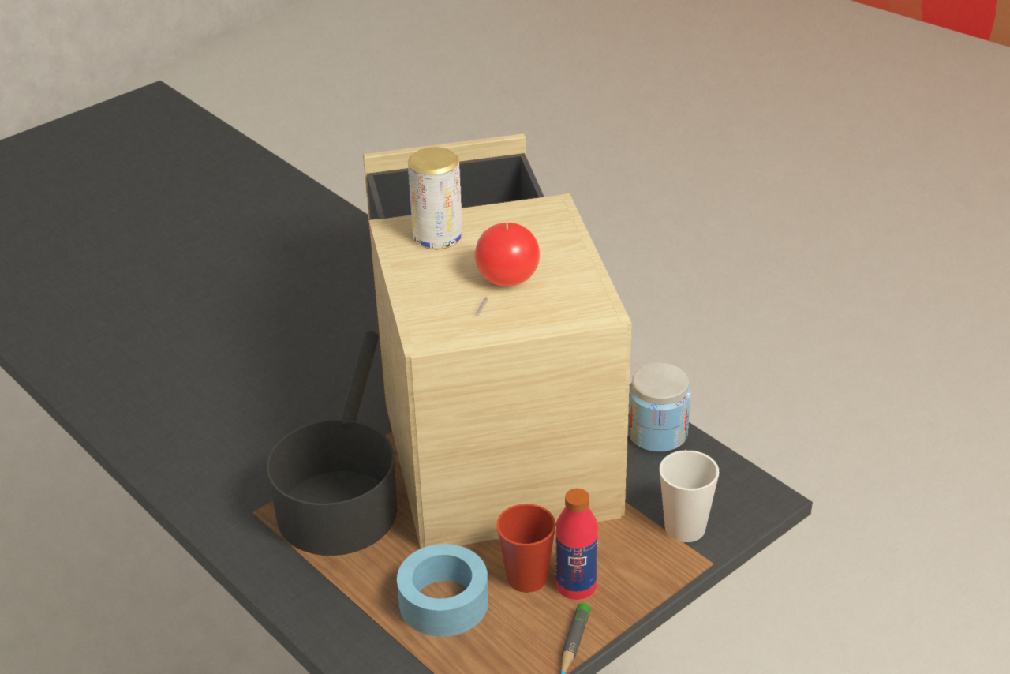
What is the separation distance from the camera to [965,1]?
15.995 feet

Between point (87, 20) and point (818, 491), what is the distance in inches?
107.44

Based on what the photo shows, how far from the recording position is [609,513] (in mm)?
2009

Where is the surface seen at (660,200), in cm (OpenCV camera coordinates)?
(43.3, -38.3, 415.4)

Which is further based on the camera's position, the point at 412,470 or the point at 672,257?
the point at 672,257

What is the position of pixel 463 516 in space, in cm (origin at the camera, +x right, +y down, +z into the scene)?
(-5.4, 23.6, 195.4)

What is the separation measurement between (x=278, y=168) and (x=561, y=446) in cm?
109.6

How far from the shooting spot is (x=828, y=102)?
15.019 ft

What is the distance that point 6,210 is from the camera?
8.808 ft

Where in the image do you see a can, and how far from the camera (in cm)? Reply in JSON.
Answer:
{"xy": [435, 197], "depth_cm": 191.0}

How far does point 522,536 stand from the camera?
192.9cm

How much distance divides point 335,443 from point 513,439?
30.5cm

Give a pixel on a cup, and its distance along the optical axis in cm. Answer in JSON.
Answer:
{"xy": [687, 493], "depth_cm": 191.2}

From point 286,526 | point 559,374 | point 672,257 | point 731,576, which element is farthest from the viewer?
point 672,257

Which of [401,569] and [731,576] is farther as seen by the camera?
[731,576]

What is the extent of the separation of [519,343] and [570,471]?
233mm

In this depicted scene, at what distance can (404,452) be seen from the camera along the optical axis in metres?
2.01

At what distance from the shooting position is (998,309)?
3712 mm

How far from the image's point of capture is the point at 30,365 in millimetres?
2321
